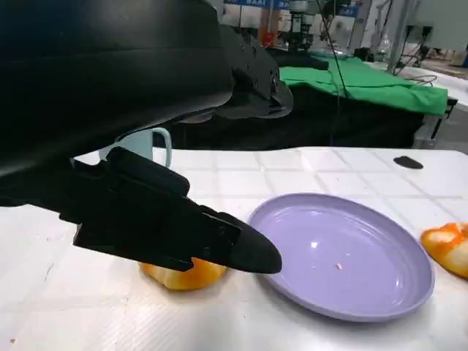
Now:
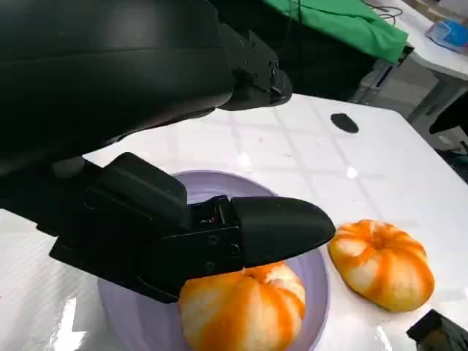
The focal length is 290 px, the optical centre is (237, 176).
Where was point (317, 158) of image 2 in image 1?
[391, 187]
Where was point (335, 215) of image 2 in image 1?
[420, 224]
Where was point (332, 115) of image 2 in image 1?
[394, 159]
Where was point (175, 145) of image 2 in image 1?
[272, 187]
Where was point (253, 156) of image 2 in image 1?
[335, 189]
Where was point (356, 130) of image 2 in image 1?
[421, 167]
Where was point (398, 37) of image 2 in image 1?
[439, 93]
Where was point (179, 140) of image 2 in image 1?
[274, 183]
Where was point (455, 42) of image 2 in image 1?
out of view
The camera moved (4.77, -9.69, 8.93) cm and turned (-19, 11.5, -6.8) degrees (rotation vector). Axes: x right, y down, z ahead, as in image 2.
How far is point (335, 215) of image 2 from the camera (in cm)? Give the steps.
Match in image 1: (420, 224)
Lens distortion: small
With the camera's turn undone = (420, 224) rotated by (19, -11.5, 6.8) degrees = (345, 143)
Disparity in y = 143 - 215 = -72 px
Pixels from centre = 143 - 176 = -33 px
Depth = (focal length · move down - pixels from centre · move ahead) / disparity = (290 · (-9.69) - (-33) · 8.93) / (-72) = (-2810.1 - (-294.69)) / (-72) = -2515.41 / (-72) = 34.9 cm
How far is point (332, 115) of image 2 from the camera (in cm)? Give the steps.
Match in image 1: (394, 159)
Lens distortion: small
With the camera's turn undone = (394, 159) rotated by (19, -11.5, 6.8) degrees = (339, 78)
Disparity in y = 78 - 115 = -37 px
Pixels from centre = 78 - 176 = -98 px
Depth = (focal length · move down - pixels from centre · move ahead) / disparity = (290 · (-9.69) - (-98) · 8.93) / (-37) = (-2810.1 - (-875.14)) / (-37) = -1934.96 / (-37) = 52.3 cm
